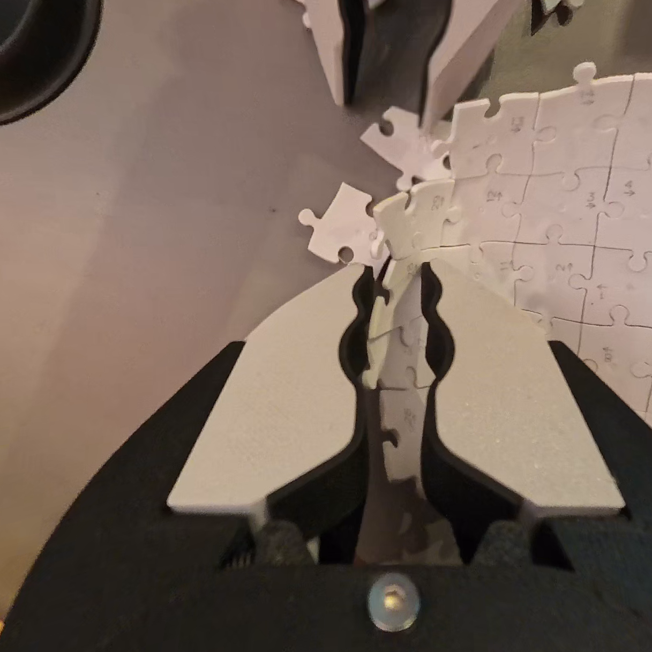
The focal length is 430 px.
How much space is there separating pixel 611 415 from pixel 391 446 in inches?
2.37

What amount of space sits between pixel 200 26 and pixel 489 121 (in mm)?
101

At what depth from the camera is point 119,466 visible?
7.6 centimetres

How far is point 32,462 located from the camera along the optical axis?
166mm

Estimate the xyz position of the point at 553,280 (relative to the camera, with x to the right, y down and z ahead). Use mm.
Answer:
(79, -16, 137)

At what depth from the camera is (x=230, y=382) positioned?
0.09 m

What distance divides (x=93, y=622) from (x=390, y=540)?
126 millimetres

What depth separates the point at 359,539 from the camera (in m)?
0.16

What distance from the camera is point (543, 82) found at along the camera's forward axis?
140 millimetres

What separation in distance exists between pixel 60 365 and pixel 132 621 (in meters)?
0.13

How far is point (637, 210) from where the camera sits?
0.11m

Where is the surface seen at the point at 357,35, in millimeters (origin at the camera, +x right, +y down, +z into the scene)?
(10, -85, 121)

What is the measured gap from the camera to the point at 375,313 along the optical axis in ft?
0.41

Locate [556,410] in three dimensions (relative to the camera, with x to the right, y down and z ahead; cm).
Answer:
(4.2, 1.5, 7.2)

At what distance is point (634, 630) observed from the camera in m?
0.04

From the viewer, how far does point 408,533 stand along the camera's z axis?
16.3 centimetres

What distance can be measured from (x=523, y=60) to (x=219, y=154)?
0.11 metres
